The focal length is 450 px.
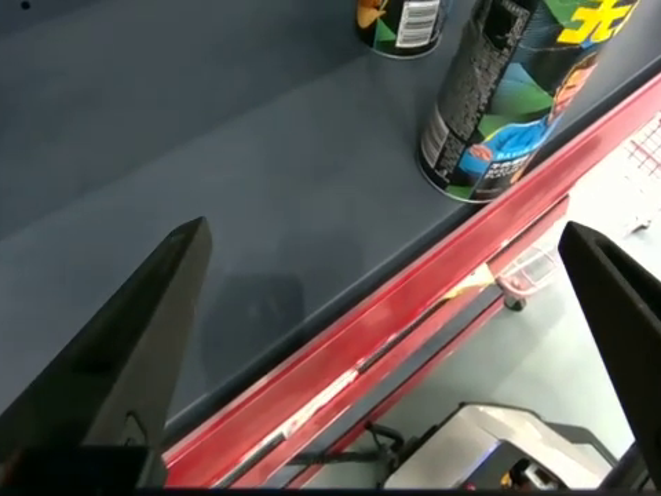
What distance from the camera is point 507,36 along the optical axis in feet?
0.60

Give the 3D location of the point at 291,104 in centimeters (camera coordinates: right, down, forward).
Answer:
(-2.5, -9.5, 30.0)

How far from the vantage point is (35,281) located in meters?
0.24

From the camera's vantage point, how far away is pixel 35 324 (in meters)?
0.23

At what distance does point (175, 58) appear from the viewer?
1.036ft

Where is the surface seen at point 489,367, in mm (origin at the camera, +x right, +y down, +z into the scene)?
(426, 319, 1169)

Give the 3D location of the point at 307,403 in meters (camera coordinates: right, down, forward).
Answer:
(-0.012, 0.084, 0.244)

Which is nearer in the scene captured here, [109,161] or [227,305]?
[227,305]

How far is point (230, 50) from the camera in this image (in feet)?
1.05

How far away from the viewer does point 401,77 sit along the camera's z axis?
0.32 meters

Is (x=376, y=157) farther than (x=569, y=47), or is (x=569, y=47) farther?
(x=376, y=157)

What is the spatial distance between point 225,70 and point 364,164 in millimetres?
120

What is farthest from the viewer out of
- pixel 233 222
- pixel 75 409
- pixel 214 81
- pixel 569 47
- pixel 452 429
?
pixel 452 429

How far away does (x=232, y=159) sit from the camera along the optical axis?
10.93 inches

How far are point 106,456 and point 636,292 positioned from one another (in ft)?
0.35

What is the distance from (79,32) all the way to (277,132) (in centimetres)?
16.5

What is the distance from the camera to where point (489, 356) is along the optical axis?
118.1 cm

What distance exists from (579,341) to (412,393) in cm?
52.3

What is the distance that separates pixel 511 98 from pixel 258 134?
154 mm

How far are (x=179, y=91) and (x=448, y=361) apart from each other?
1.03 m

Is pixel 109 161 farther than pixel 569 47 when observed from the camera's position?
Yes

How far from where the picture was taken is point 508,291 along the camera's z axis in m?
1.13

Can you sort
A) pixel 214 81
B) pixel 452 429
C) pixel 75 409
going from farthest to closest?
pixel 452 429, pixel 214 81, pixel 75 409
